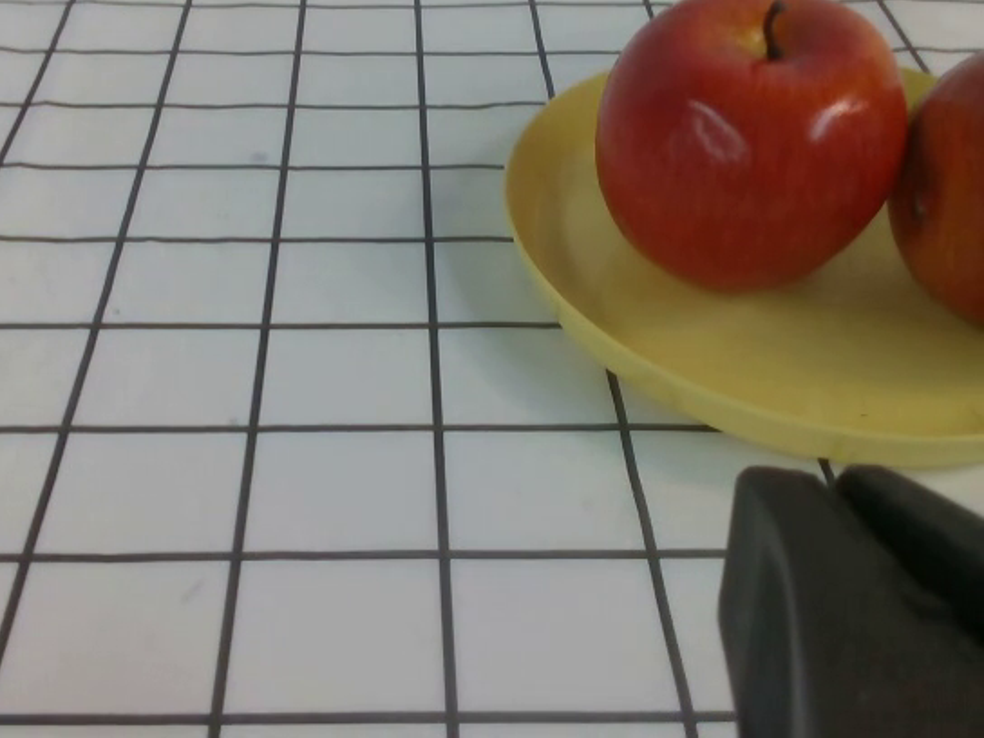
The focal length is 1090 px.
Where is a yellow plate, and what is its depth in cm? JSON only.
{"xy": [845, 368], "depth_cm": 29.3}
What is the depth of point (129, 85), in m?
0.41
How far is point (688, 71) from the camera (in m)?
0.28
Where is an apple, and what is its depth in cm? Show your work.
Position in the image: (753, 136)
Endpoints: (600, 112), (899, 166)
Size in pixels = √((899 − 600)² + (166 − 112)²) = 304 px
True size ≈ 7.6 cm
Depth = focal length × true size / size in pixels = 1090 × 7.6 / 304 = 27.2 cm
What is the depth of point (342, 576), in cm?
24.8
